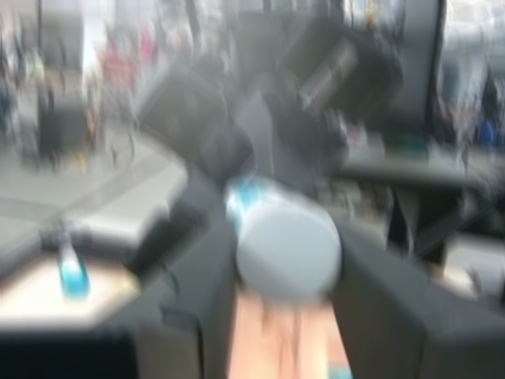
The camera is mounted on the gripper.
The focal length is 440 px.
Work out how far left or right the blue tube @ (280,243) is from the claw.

Left by 0.002 metres.

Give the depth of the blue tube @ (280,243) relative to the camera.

0.091 metres.

